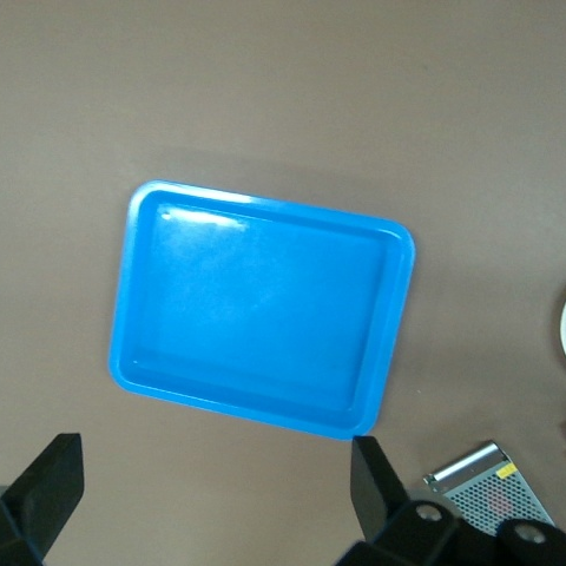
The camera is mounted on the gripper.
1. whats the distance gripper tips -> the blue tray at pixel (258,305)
40.3 centimetres away.
